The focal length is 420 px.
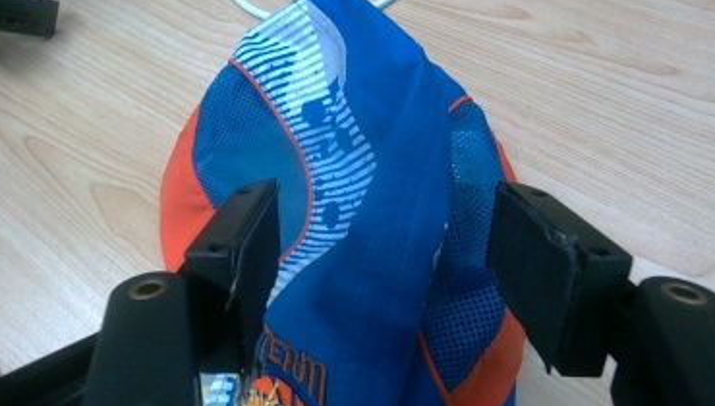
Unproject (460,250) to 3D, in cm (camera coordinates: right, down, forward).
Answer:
(3.2, 1.5, 13.1)

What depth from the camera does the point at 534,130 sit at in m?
0.224

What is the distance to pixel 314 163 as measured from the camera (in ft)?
0.633

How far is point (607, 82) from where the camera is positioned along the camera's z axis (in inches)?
9.20

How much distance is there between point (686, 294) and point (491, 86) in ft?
0.619

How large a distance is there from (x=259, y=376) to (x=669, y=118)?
23.7cm

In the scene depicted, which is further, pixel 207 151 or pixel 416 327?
pixel 207 151

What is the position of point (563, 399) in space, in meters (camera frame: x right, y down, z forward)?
(0.084, 0.080, 0.175)

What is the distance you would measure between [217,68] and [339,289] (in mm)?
188

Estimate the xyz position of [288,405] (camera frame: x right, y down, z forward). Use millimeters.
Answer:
(-19, 57, 119)

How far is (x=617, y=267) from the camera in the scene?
0.227ft

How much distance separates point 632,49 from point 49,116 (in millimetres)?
343

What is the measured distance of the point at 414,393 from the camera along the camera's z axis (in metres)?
0.125

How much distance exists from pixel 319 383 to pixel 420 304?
0.035 metres

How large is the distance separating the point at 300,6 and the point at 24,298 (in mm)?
193

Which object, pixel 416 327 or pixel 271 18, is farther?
pixel 271 18

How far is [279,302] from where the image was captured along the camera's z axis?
132 mm

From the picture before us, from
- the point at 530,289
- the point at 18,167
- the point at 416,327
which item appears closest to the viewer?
the point at 530,289

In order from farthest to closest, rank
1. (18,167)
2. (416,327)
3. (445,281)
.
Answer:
(18,167) > (445,281) > (416,327)

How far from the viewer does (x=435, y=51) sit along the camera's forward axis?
0.247m

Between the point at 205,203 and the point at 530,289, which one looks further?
the point at 205,203

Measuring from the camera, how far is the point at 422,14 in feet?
0.849

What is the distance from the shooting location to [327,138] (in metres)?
0.190
